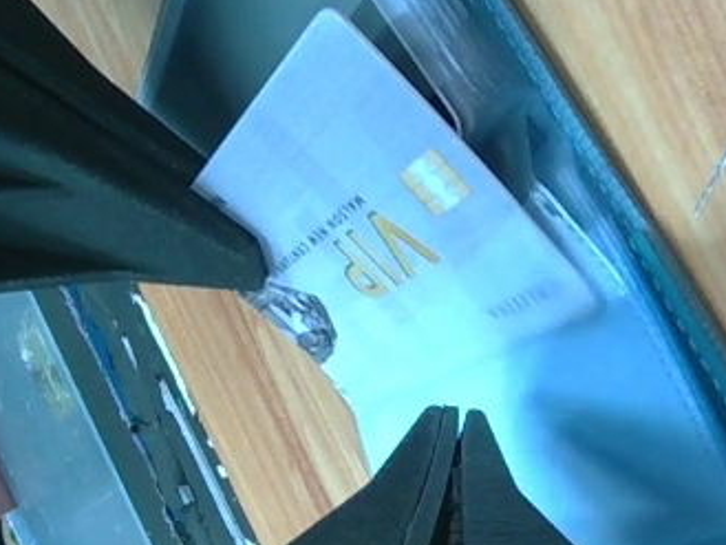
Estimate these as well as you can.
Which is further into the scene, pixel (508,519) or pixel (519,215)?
pixel (519,215)
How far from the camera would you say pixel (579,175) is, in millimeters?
126 millimeters
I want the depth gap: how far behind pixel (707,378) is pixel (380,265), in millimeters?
39 millimeters
